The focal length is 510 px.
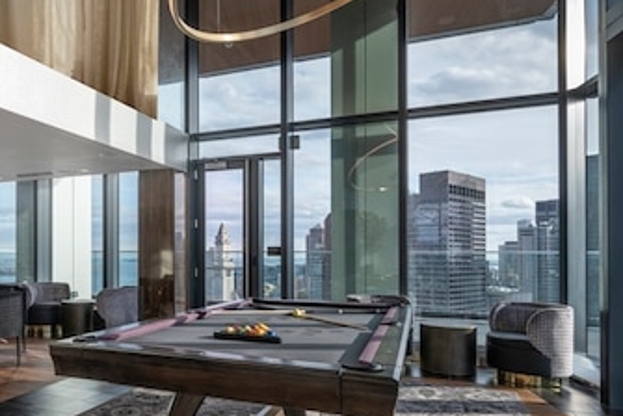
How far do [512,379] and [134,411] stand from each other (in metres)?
3.61

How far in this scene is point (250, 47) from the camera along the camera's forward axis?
7.48 m

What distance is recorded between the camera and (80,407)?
3.73 m

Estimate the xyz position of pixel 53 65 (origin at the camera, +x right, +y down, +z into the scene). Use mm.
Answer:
(-2587, -1418, 4852)

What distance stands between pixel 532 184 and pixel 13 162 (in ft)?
20.8

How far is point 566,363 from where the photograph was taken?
5037 millimetres

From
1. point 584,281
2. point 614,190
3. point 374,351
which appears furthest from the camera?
point 584,281

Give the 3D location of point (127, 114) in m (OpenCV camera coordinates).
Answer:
(-2.20, -1.10, 5.87)

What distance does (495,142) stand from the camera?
21.5ft

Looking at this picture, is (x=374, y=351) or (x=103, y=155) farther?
(x=103, y=155)

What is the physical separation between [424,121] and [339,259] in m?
1.96

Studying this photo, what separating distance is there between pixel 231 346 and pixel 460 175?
4.80 m

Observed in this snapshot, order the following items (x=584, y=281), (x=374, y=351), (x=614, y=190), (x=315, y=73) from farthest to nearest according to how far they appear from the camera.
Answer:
(x=315, y=73) > (x=584, y=281) > (x=614, y=190) > (x=374, y=351)

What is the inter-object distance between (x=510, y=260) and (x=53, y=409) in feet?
16.9

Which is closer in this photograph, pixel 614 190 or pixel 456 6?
pixel 614 190

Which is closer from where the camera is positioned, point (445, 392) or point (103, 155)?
point (445, 392)

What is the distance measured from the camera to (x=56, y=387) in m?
4.29

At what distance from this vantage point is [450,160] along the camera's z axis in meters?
6.60

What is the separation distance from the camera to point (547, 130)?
641 cm

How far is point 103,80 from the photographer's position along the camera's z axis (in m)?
5.73

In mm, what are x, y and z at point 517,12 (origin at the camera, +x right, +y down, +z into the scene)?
(2279, -2220, 6717)

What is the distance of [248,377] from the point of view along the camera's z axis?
1.81 meters

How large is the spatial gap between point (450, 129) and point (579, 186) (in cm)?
148
